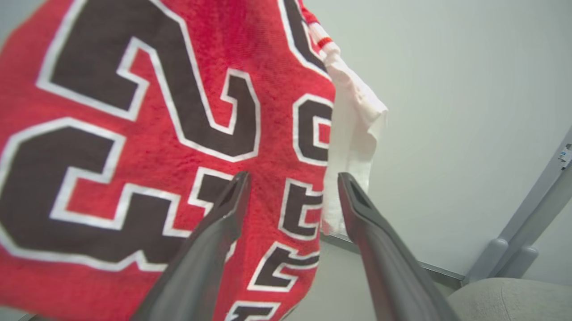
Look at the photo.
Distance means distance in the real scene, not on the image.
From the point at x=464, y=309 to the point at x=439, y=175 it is 0.300 metres.
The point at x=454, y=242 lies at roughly 0.578 metres from the camera.
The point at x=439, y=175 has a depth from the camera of 0.532 metres.
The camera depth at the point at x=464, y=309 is 0.326 metres.
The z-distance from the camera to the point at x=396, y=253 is 0.064 metres.
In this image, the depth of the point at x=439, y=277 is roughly 0.648 metres.
